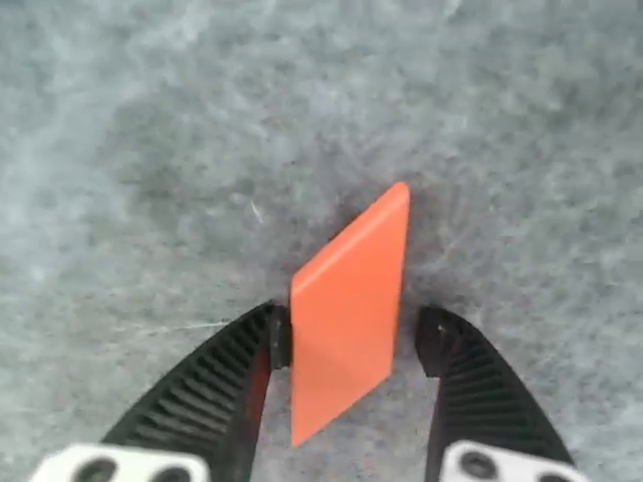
How far into the scene is the orange parallelogram @ (x=349, y=310), counting from the camera? Somewhere near 10.4 cm.
what's the real distance the orange parallelogram @ (x=349, y=310) to the spot at (x=408, y=262) About 1.7 cm, straight-line.
What's the depth to the spot at (x=216, y=468)? 7.4 cm or so.
What's the camera depth reading for the spot at (x=562, y=394)? Close to 11.9 cm.
Kindly provide the distance between the spot at (x=457, y=196) and the spot at (x=562, y=394). 6.4 cm or so.
Is the spot at (x=408, y=262) nearer than 5.2 cm to the camera or not? no
How far is the spot at (x=444, y=42) from the spot at (x=610, y=187)? Straight line: 4.8 cm.
How far does the spot at (x=444, y=42) lie from the point of view of this shot? Roughly 8.6 cm.
